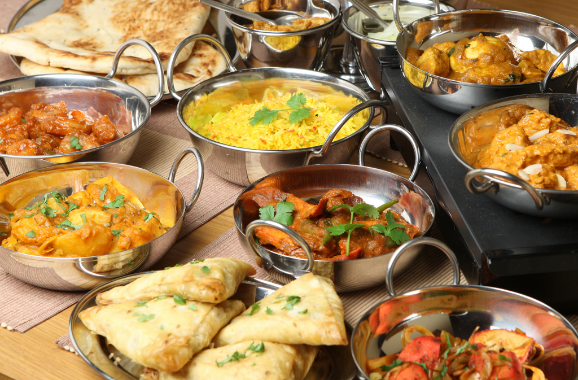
- Let me know the depth of the fresh herb sprig at (x=292, y=107). Answer in inches. Use a full sentence.
- From where the picture was taken, the fresh herb sprig at (x=292, y=107) is about 31.1 in away.
- Is the surface at (x=564, y=202) located more distant from the camera compared to the naan bread at (x=148, y=82)?
- No.
- closer one? the surface at (x=147, y=0) / the small metal dish at (x=130, y=371)
Use a full sentence.
- Between the surface at (x=147, y=0) and the small metal dish at (x=130, y=371), the one closer to the camera is the small metal dish at (x=130, y=371).
- In terms of depth, which comes first from the camera: the triangular fried pastry at (x=161, y=328) or the surface at (x=85, y=238)? Use a full sentence.
- Of the triangular fried pastry at (x=161, y=328) and the surface at (x=85, y=238), the camera is closer to the triangular fried pastry at (x=161, y=328).
- How far does the camera sit from the surface at (x=559, y=324)? Answer in inches. Use a full sentence.
- Measured from the camera, the surface at (x=559, y=324) is 20.6 in away.
- Let me check the distance from the fresh herb sprig at (x=292, y=107) to the triangular fried pastry at (x=161, y=328). Answer in inches. Use a full sentence.
- The real-world distance between the fresh herb sprig at (x=292, y=107) and the triangular fried pastry at (x=161, y=328) is approximately 12.9 in.
- how far away is the naan bread at (x=148, y=82) from the small metal dish at (x=130, y=371)
Answer in inches. Use a full sentence.
- The distance separating the small metal dish at (x=130, y=371) and the naan bread at (x=148, y=82) is roughly 16.9 in.
